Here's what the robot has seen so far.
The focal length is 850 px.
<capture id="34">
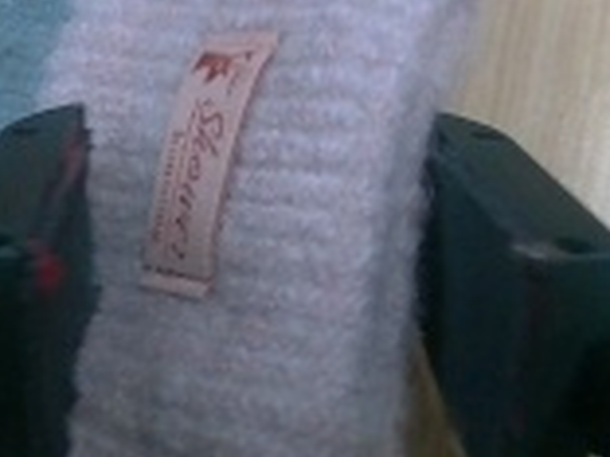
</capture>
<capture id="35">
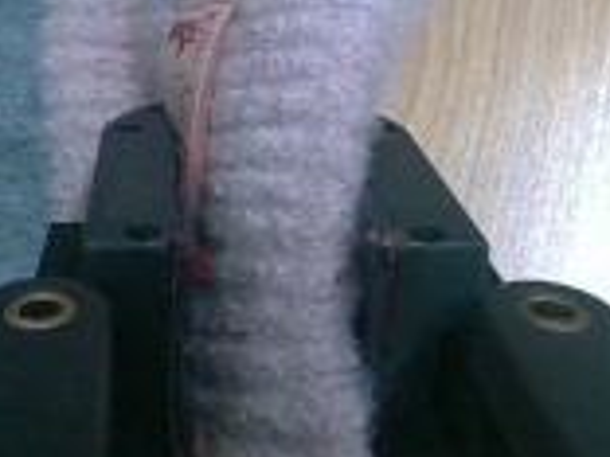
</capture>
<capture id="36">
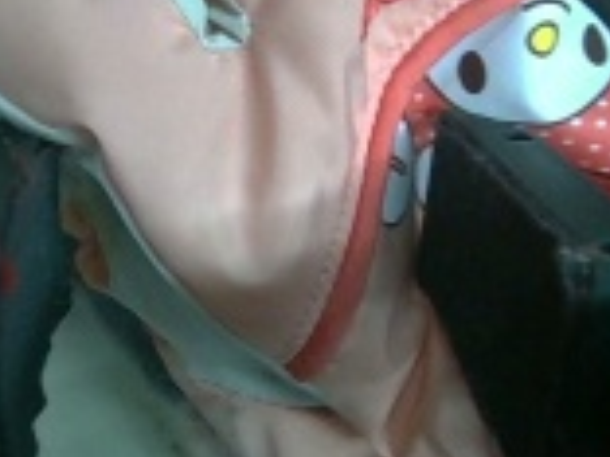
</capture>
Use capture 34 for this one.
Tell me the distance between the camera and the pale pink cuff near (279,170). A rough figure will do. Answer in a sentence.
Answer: The camera is 9 cm from the pale pink cuff near (279,170).
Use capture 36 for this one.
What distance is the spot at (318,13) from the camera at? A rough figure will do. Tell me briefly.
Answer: Maybe 8 cm.
